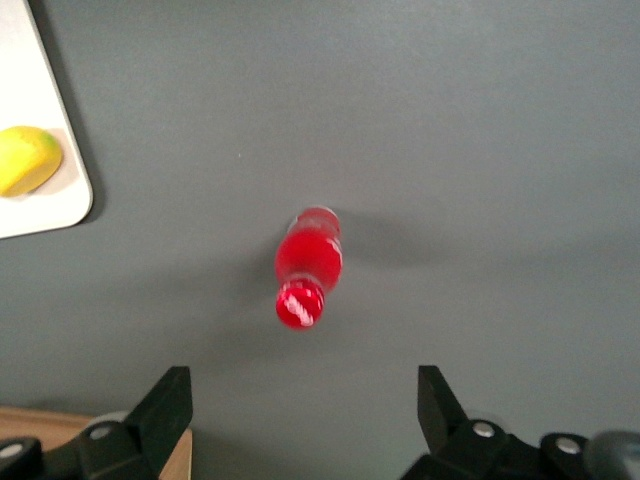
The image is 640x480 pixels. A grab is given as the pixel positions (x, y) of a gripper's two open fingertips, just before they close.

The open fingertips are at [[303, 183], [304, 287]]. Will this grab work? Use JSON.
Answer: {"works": false, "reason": "finger_hits_object"}

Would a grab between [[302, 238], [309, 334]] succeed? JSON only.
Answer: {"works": true}

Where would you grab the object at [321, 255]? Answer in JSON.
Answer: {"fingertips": [[267, 284], [338, 284]]}

